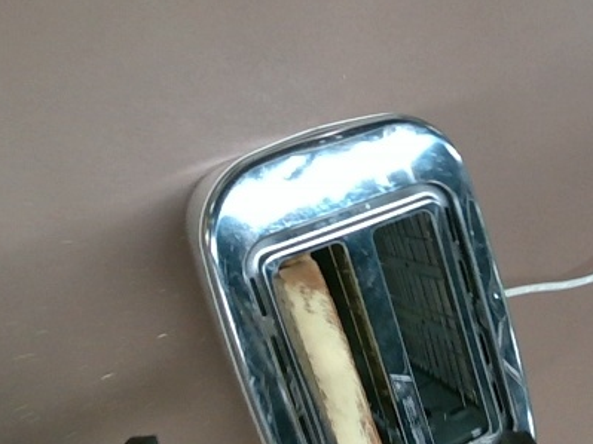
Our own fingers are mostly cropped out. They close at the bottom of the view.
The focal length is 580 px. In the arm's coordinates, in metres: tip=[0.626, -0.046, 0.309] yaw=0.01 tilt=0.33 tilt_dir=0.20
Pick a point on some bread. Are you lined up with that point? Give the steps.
Bread: pixel (309, 312)
Going straight down, the gripper lands at: (263, 339)
Offset right in the picture ≈ 0.026 m
Offset up in the picture ≈ 0.010 m
Picture right, in the arm's axes = (cos(yaw), sin(yaw)) = (cos(0.01), sin(0.01)) = (1.000, 0.010)
Picture up, in the arm's axes = (-sin(yaw), cos(yaw)) = (-0.010, 1.000)
Move = offset right * picture right + offset up * picture up = 0.026 * (1.000, 0.010) + 0.010 * (-0.010, 1.000) = (0.026, 0.010) m
Goal = tip + move = (0.626, -0.046) + (0.026, 0.010) = (0.652, -0.036) m
Length of the move = sqrt(0.026^2 + 0.010^2) = 0.028 m
Lined up (within 0.02 m)? 0.028 >= 0.02, so no
